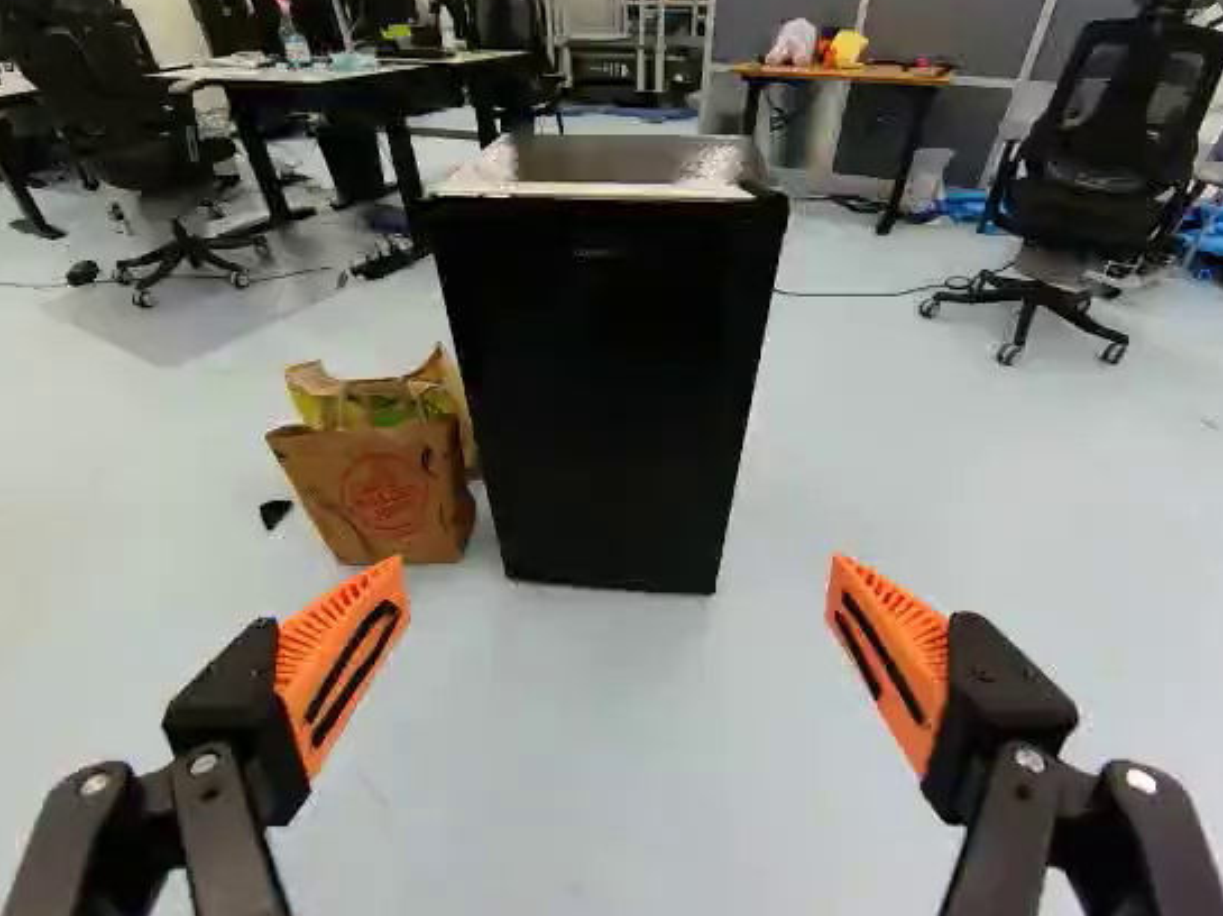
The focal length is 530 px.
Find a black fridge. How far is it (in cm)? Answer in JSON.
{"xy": [609, 373], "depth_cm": 78.2}
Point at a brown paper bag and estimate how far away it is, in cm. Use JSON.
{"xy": [382, 483], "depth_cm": 109.8}
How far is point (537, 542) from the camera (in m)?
1.047
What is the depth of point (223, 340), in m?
1.972
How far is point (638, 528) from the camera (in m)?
0.991
